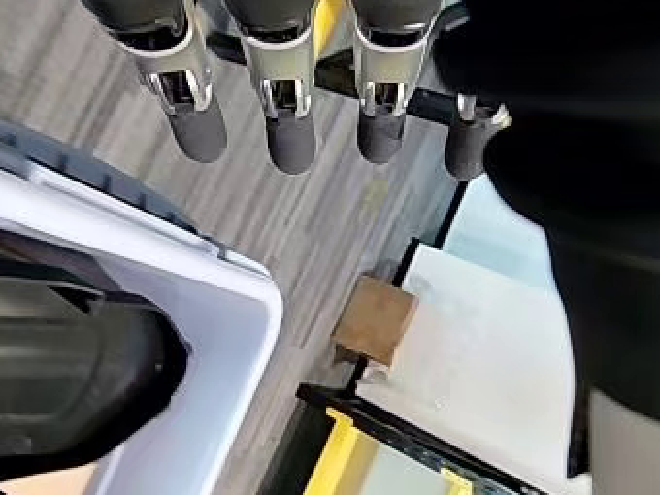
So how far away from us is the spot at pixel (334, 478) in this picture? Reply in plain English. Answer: 1.316 m or so.
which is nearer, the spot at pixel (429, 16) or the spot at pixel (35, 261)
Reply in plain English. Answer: The spot at pixel (429, 16) is the nearer one.
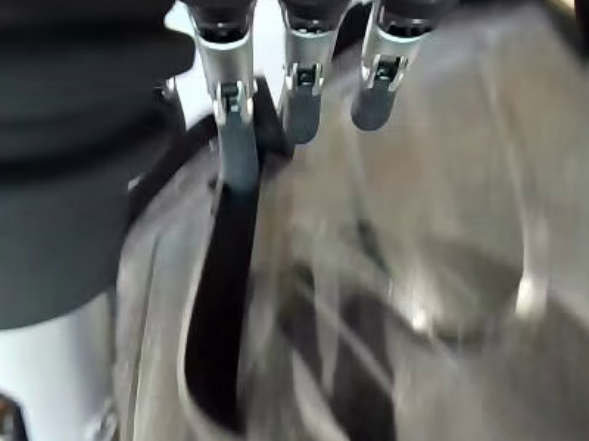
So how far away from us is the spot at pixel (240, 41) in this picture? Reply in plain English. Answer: 0.129 m or so.
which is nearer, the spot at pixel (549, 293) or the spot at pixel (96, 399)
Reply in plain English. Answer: The spot at pixel (96, 399) is the nearer one.
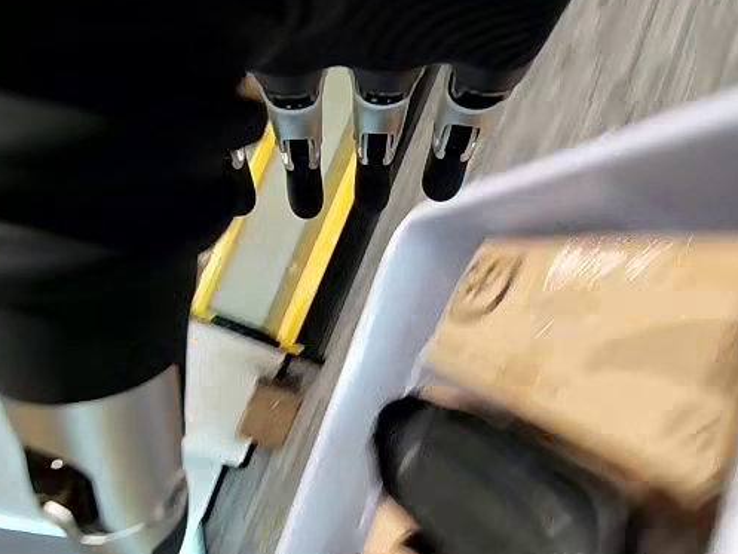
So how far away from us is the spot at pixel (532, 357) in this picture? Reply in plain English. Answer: 0.341 m or so.
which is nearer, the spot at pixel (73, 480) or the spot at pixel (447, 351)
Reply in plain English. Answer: The spot at pixel (73, 480) is the nearer one.
